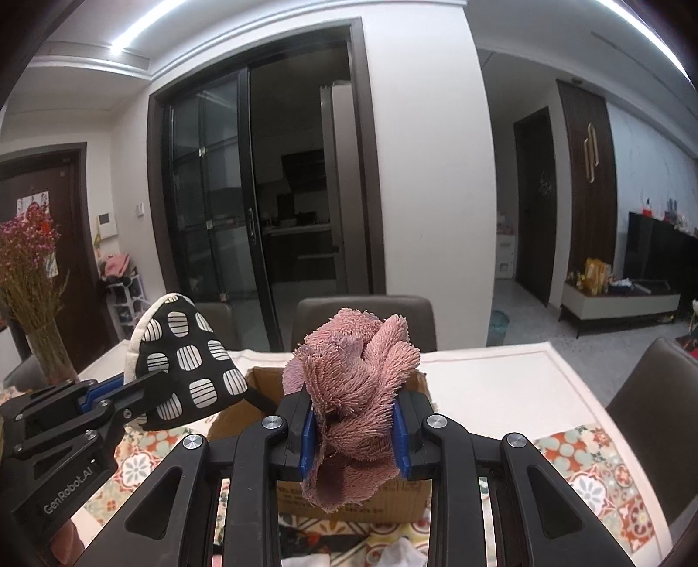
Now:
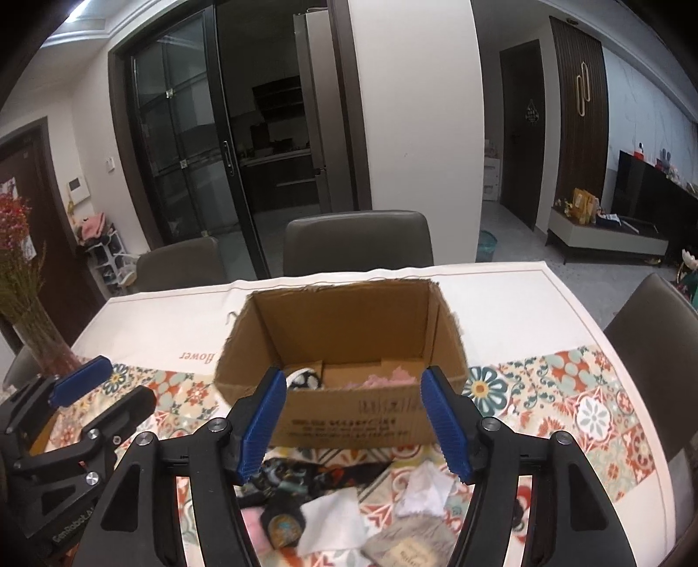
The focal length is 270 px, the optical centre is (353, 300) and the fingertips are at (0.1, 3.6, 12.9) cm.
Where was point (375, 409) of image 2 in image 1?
[357, 486]
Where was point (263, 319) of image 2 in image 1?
[261, 395]
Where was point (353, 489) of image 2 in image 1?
[326, 556]
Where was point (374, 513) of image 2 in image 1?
out of view
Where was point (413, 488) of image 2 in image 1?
[385, 560]
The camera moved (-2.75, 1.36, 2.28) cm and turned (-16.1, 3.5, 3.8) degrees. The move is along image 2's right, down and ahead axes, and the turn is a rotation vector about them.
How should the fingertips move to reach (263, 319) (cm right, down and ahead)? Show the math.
Match in image 1: (261, 395)
Lens distortion: too large to triangulate
Depth ~ 35.3 cm
Right of the camera ~ -12.2 cm
Down from the camera ~ 2.6 cm
From the fingertips = (right, down, depth) - fingertips = (-12.2, 2.6, 35.3) - (0.1, 3.6, 12.9) = (-12.3, -1.0, 22.4) cm
Between the fingers? no
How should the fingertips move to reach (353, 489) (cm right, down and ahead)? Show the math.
Match in image 1: (326, 556)
Lens distortion: too large to triangulate
Depth ~ 25.4 cm
Right of the camera ~ 0.0 cm
Down from the camera ~ 21.7 cm
From the fingertips = (right, down, depth) - fingertips = (0.0, 21.7, 25.4) - (0.1, 3.6, 12.9) = (-0.1, 18.1, 12.5) cm
Between the fingers? no
